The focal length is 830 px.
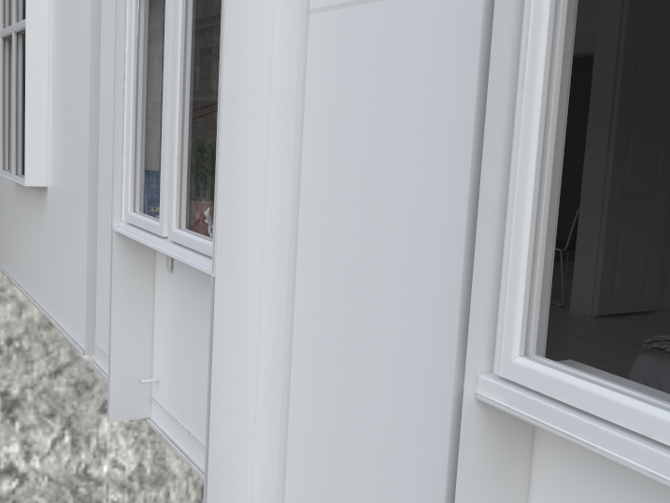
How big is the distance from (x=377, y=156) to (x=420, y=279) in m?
0.33

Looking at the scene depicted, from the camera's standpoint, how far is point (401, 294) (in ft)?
6.19

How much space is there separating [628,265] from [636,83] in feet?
4.40

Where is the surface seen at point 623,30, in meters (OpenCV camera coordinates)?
(2.04, -1.56, 5.75)

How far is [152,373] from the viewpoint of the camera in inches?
137

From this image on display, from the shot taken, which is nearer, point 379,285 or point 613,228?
point 379,285

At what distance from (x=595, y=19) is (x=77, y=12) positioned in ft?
16.3

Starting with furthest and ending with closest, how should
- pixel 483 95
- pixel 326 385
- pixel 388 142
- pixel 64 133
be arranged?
1. pixel 64 133
2. pixel 326 385
3. pixel 388 142
4. pixel 483 95

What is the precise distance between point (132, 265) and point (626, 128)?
396 centimetres

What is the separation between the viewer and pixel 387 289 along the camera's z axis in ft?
6.36

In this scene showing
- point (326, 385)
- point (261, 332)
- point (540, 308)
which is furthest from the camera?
point (261, 332)

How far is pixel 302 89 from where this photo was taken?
2.27 metres

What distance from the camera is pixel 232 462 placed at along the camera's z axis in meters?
2.52

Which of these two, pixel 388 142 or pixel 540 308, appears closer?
pixel 540 308

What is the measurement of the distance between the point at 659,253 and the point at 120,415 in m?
4.45

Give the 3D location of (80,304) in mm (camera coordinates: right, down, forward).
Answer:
(-1365, 284, 4541)

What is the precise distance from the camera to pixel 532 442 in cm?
152

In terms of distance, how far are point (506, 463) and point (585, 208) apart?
493 cm

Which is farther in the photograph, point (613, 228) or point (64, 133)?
point (613, 228)

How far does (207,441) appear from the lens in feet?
8.20

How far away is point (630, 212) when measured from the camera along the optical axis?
604 centimetres

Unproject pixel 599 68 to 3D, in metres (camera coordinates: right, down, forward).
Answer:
(1.93, -1.34, 5.97)

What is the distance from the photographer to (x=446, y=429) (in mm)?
1752
